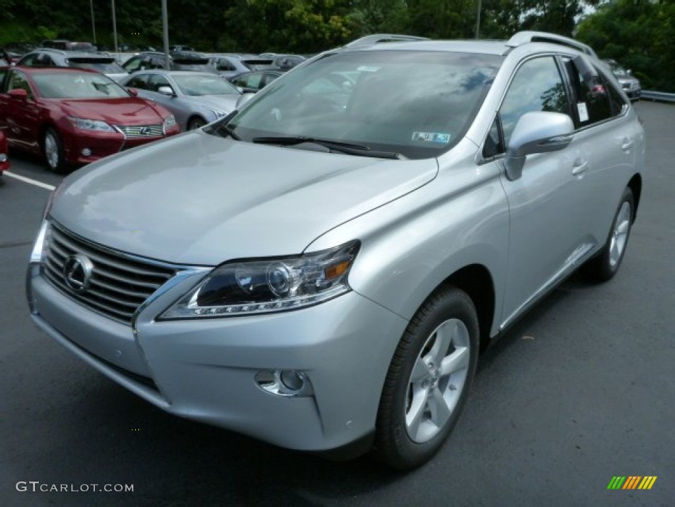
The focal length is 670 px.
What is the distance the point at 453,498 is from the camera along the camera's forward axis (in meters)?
2.62

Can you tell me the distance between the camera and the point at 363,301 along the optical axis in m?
2.20

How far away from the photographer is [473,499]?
2619 mm

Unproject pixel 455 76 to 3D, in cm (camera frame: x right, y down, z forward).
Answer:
(59, -89, 338)

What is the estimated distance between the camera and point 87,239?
257cm

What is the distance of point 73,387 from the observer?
3377mm

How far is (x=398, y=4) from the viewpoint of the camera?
156ft

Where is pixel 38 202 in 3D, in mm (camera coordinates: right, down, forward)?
(-3331, -562, 7496)

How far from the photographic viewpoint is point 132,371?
2.39m

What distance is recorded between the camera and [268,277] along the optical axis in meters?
2.20

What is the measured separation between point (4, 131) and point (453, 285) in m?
9.61

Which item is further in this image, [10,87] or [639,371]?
[10,87]

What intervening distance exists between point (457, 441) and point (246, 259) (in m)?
1.39

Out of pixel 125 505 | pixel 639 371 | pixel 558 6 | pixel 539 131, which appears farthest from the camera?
pixel 558 6

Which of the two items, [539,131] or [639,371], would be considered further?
[639,371]

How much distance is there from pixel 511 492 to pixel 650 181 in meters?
8.09

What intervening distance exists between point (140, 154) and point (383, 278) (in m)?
1.66

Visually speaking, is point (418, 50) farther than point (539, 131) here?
Yes

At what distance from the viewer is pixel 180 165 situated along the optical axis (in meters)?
3.05

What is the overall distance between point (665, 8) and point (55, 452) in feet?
143

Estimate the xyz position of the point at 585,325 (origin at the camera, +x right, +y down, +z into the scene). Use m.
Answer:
(1.59, 0.46, 4.32)

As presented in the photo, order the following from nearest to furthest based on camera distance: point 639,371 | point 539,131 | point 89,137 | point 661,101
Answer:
point 539,131 → point 639,371 → point 89,137 → point 661,101

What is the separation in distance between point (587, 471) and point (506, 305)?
0.80 m
